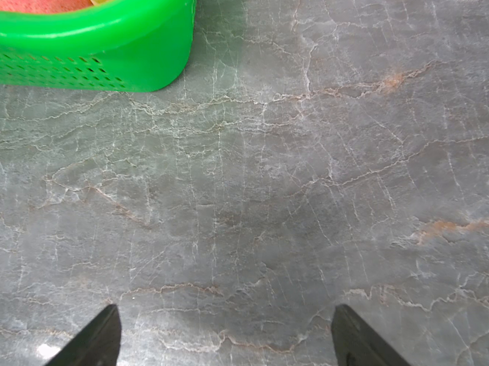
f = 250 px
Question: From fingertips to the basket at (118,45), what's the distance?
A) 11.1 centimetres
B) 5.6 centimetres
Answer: A

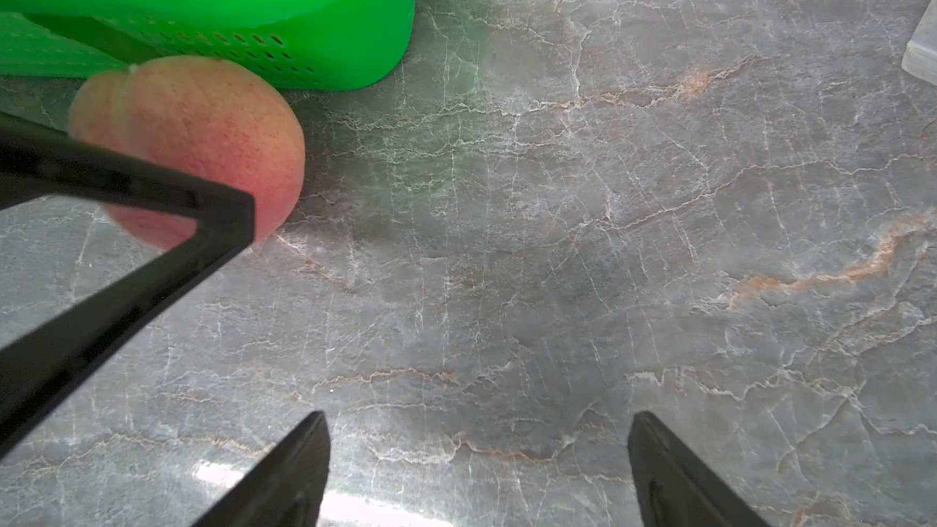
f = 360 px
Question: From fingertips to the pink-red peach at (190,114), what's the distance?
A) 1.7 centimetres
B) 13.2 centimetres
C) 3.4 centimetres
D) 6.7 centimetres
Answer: B

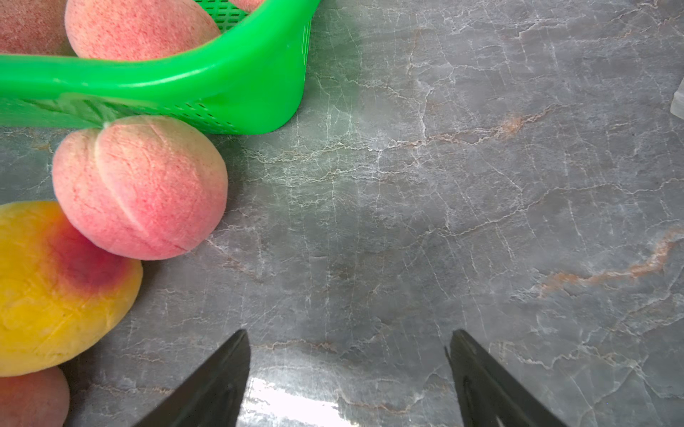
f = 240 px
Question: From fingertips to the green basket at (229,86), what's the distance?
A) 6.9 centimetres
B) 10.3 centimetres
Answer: B

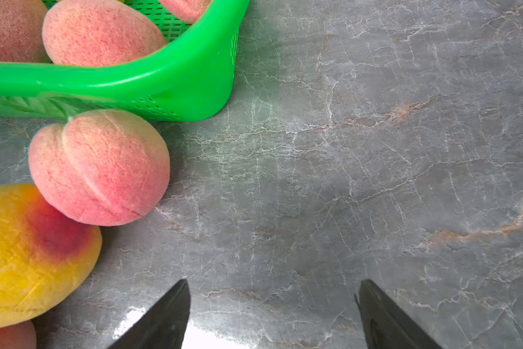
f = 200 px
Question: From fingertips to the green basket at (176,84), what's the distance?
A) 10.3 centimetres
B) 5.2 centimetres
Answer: A

